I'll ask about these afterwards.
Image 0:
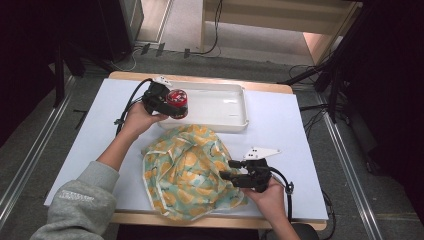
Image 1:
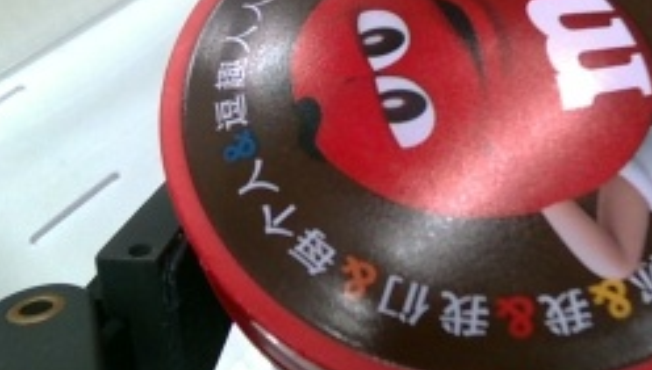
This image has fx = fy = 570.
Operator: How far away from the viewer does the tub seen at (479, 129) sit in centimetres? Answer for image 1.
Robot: 6.4 cm
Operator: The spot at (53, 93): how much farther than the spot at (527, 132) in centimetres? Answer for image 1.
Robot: 16.3 cm
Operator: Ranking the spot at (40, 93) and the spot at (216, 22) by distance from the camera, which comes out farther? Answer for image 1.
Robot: the spot at (40, 93)
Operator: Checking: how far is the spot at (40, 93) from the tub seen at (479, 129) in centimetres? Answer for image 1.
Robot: 20.6 cm
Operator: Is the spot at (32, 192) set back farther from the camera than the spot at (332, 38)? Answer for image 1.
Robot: yes
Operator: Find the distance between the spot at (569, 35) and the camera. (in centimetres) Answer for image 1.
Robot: 7.0 cm
